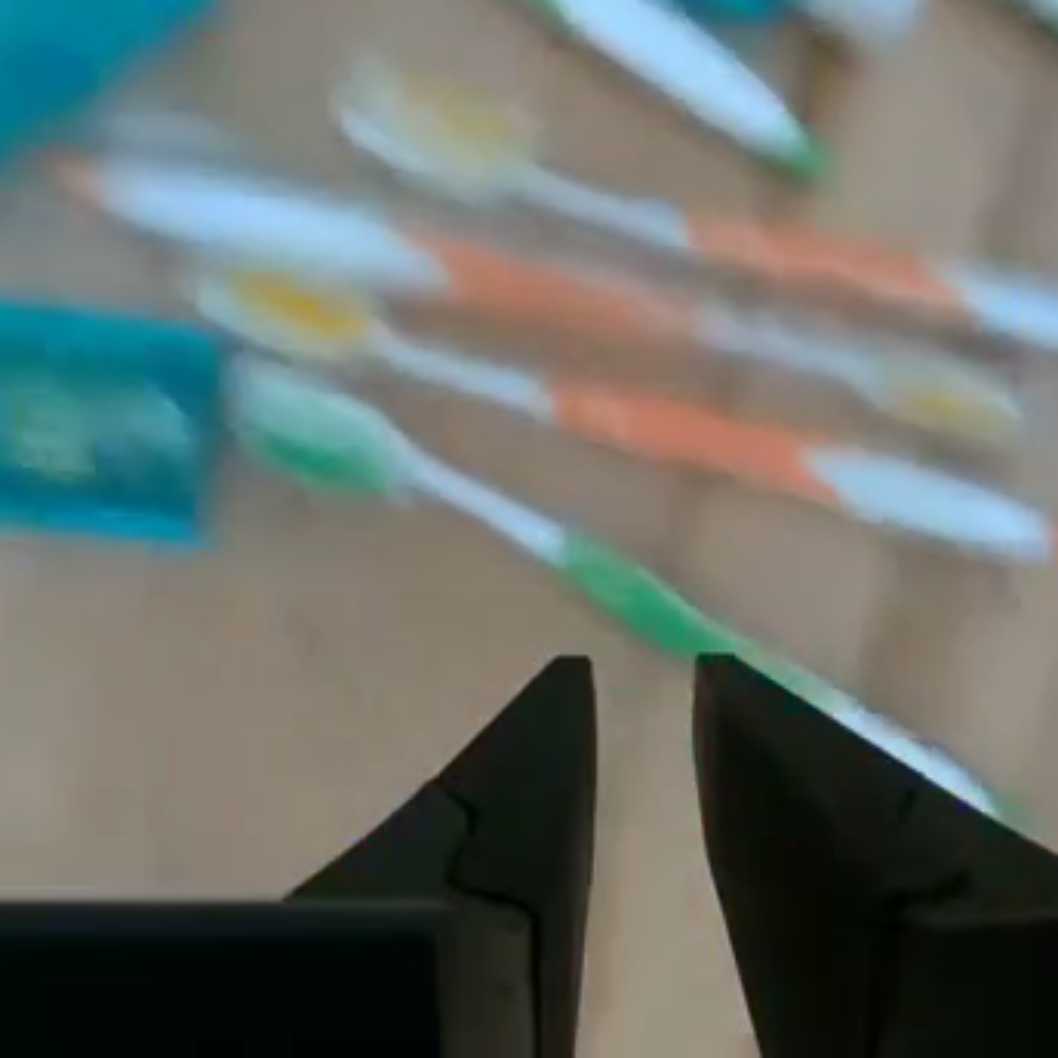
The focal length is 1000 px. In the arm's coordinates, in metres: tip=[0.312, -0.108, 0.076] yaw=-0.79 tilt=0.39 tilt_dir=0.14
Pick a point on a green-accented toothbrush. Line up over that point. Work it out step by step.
Green-accented toothbrush: at (613, 592)
Where the gripper would land: (497, 600)
Offset right in the image ≈ 0.023 m
Offset up in the image ≈ 0.001 m
Image right, in the arm's axes = (cos(yaw), sin(yaw)) = (cos(-0.79), sin(-0.79)) = (0.704, -0.710)
Image up, in the arm's axes = (-sin(yaw), cos(yaw)) = (0.710, 0.704)
Move = offset right · image right + offset up · image up = 0.023 · (0.704, -0.710) + 0.001 · (0.710, 0.704) = (0.017, -0.016) m
Goal = tip + move = (0.312, -0.108) + (0.017, -0.016) = (0.329, -0.124) m
Length of the move = √(0.017² + (-0.016)²) = 0.023 m
Lined up to begin with (within 0.02 m)? 0.023 ≥ 0.02, so no
